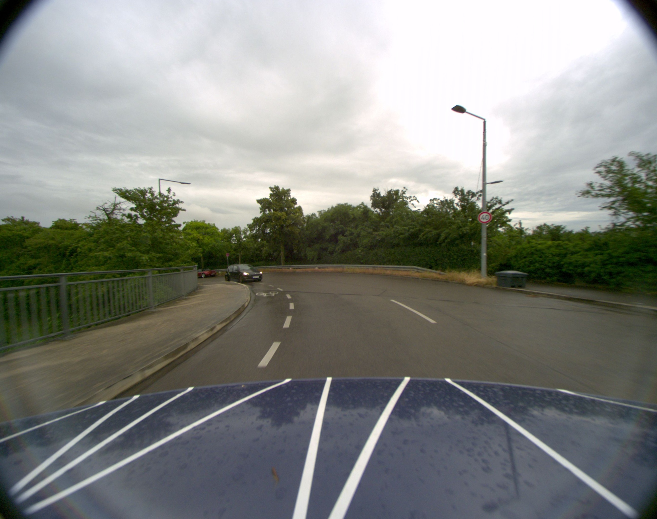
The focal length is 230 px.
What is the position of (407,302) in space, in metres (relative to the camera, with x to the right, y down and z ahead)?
(2.88, 1.49, 8.49)

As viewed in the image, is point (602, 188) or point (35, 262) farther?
point (35, 262)

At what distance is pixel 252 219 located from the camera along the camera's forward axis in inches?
1116

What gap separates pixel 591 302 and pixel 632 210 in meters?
3.43

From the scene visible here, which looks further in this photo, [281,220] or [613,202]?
[281,220]

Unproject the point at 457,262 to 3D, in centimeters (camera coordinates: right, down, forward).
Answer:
(840, 3, 1521)

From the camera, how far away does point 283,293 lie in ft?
38.2

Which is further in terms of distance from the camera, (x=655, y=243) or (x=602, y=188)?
(x=602, y=188)

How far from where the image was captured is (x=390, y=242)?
21.6m

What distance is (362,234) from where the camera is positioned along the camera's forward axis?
24005 millimetres

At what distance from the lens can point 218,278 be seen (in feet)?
87.6

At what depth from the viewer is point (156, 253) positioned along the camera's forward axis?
491 inches

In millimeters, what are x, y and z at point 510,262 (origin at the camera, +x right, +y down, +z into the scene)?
(11349, 10, 14522)

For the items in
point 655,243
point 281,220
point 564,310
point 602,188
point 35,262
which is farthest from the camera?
point 281,220

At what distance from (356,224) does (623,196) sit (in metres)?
20.9

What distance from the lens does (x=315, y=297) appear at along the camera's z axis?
33.1ft

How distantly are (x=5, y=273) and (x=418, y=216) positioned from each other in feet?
103

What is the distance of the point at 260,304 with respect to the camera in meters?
8.86

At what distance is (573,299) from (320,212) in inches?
965

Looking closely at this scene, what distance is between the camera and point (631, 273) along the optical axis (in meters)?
8.17

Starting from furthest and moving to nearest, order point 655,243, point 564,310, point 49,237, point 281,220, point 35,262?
point 281,220
point 35,262
point 49,237
point 655,243
point 564,310

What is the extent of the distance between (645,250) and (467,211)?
8.68m

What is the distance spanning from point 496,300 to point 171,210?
1692cm
